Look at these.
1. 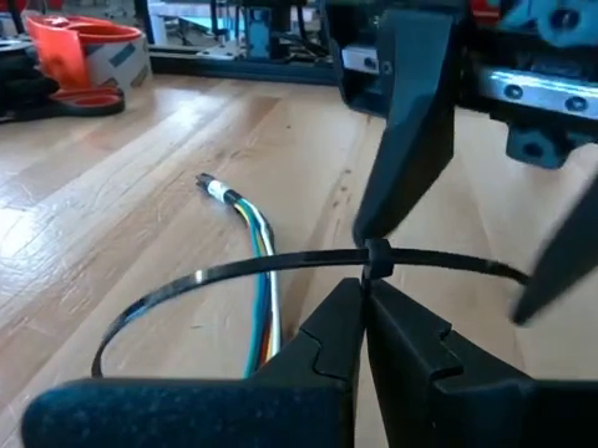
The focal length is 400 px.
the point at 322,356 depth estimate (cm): 6
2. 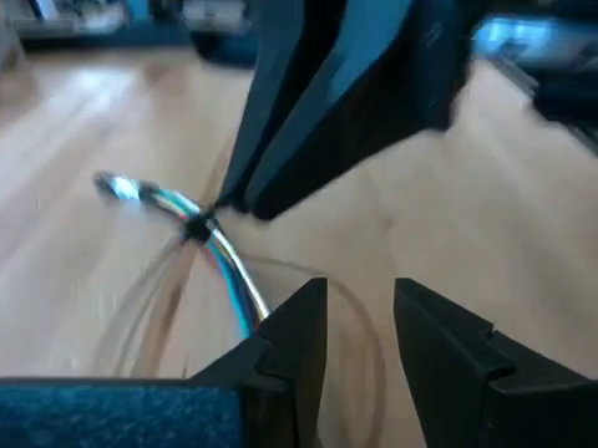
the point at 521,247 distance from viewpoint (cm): 19
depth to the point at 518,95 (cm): 34
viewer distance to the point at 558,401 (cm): 4
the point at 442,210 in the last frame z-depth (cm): 21
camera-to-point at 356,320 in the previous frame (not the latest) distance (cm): 8
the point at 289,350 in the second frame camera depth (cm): 7
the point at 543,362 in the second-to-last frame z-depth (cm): 15
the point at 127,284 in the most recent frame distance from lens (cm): 18
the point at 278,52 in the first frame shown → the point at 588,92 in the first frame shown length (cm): 43
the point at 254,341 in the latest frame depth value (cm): 7
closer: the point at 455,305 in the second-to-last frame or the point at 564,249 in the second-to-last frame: point at 564,249 in the second-to-last frame
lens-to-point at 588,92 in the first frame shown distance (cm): 12
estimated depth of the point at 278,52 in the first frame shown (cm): 50
